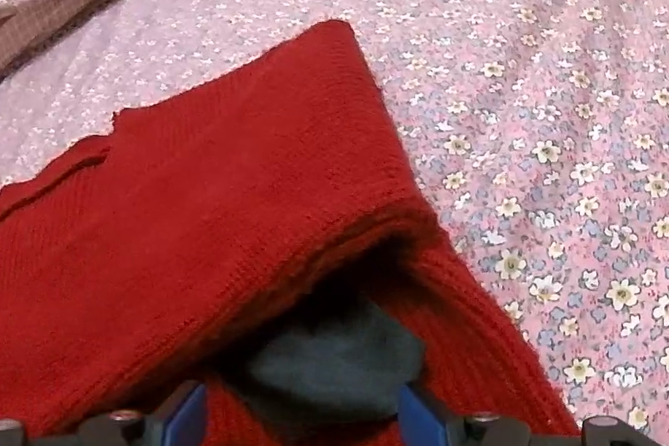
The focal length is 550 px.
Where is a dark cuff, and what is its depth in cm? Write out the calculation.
Position in the image: (336, 374)
Opposite edges: (260, 417), (401, 323)
Span in pixels = √((401 − 260)² + (417 − 323)²) = 169 px
Actual span ≈ 5.4 cm
Distance = focal length × actual span / span in pixels = 550 × 5.4 / 169 = 17.6 cm
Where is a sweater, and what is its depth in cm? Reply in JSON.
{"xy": [163, 233], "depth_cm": 22.3}
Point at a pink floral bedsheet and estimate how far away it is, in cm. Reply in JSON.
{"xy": [658, 139], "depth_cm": 18.7}
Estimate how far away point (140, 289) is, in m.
0.20
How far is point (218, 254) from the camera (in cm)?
19.3
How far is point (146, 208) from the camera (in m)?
0.25
